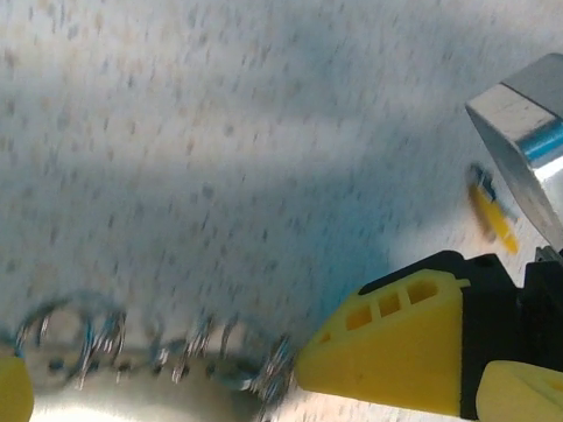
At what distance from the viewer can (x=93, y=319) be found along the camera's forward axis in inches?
5.08

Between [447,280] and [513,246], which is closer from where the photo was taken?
[447,280]

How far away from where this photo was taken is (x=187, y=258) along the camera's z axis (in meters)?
0.15

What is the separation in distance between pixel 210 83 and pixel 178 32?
0.069ft

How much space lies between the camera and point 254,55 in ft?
0.60

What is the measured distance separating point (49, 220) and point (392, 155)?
6.62 inches

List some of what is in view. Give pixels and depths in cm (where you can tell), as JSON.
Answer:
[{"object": "chain", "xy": [105, 340]}, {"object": "table", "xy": [224, 78], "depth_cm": 17.3}]

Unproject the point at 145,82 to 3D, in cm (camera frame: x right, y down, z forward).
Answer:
(-4.6, -4.4, 15.1)

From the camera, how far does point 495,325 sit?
0.15 metres

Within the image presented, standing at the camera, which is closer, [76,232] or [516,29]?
[76,232]

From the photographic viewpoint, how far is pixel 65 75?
134 mm

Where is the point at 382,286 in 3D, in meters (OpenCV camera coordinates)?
(0.037, 0.028, 0.169)

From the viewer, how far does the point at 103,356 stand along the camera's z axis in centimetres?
12.9

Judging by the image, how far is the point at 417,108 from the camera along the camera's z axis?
0.26 m

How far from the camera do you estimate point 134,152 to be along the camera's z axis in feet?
0.47

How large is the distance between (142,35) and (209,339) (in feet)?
0.35

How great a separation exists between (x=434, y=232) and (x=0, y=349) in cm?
21.0

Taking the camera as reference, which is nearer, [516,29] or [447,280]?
[447,280]
